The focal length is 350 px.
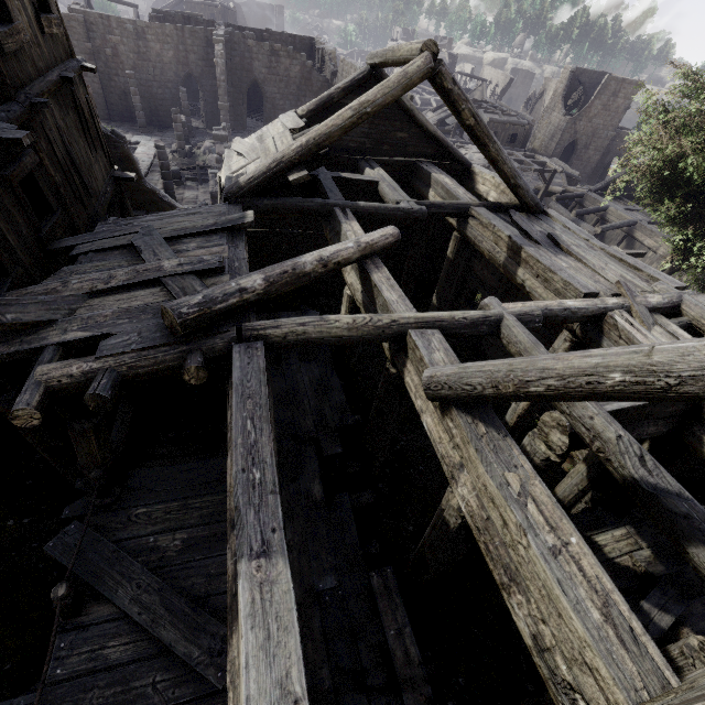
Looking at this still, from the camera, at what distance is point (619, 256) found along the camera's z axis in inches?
333

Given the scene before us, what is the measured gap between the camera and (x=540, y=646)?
2.99m

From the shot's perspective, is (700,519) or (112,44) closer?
(700,519)

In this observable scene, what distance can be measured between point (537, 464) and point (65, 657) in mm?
6611

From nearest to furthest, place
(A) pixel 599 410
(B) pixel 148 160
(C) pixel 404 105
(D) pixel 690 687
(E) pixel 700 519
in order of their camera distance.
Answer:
(D) pixel 690 687 → (E) pixel 700 519 → (A) pixel 599 410 → (C) pixel 404 105 → (B) pixel 148 160

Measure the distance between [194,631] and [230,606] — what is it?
2.54 m

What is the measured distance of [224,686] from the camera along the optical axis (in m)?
4.28

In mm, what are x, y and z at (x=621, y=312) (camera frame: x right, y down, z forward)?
(4892, -730, 6402)

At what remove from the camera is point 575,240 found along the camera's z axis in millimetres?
9133

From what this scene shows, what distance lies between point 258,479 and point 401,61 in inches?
386

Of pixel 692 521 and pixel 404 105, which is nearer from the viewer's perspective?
pixel 692 521

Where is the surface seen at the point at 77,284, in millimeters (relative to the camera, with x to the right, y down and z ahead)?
(-4246, -1047, 5445)

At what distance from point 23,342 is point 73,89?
806cm

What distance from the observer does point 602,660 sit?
2.56 meters

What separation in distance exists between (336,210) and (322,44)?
36944mm

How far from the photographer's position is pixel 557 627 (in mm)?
2896

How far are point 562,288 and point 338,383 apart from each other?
5.17 m

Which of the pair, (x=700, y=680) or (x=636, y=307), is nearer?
(x=700, y=680)

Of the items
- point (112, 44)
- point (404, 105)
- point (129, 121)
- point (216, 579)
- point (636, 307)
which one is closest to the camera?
point (216, 579)

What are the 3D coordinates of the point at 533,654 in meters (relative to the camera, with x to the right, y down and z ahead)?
(1.57, 2.62, 3.05)

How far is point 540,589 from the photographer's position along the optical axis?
3.06 m

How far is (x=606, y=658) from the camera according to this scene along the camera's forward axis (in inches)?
101

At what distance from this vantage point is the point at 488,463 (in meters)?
3.67
